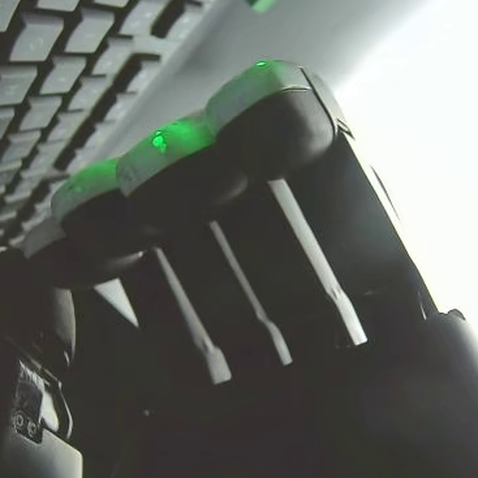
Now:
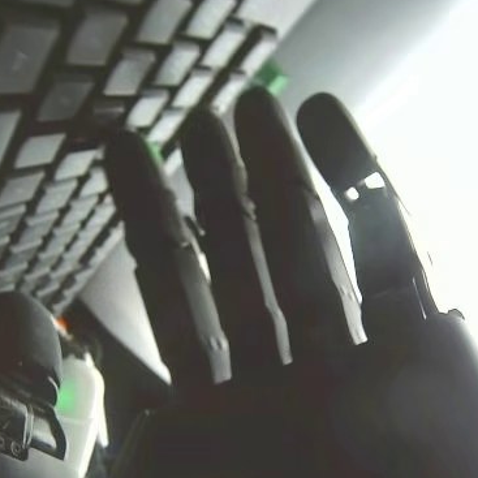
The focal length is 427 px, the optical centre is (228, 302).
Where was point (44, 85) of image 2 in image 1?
out of view
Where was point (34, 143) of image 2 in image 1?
out of view
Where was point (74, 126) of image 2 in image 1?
out of view
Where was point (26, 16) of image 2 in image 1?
out of view
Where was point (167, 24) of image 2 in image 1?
out of view
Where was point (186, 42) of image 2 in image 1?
out of view
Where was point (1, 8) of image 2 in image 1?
out of view
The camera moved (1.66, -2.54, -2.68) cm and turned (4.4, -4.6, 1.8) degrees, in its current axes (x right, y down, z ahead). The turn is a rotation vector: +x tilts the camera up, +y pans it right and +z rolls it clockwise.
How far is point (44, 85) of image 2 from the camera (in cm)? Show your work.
In image 1: out of view, so can't triangulate
Estimated depth ~ 11.0 cm
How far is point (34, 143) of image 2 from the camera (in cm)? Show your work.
In image 1: out of view, so can't triangulate
Estimated depth ~ 12.5 cm
